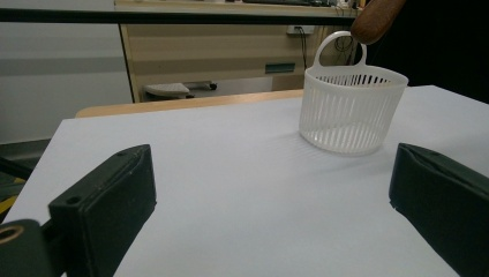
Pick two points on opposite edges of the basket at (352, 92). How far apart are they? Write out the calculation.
Physical size ≈ 12.0 cm
Opposite edges: (305, 78), (393, 114)
Apparent size = √((393 − 305)² + (114 − 78)²) = 95 px
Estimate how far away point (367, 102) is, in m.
0.291
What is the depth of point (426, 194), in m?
0.074
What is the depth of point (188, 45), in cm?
135.4
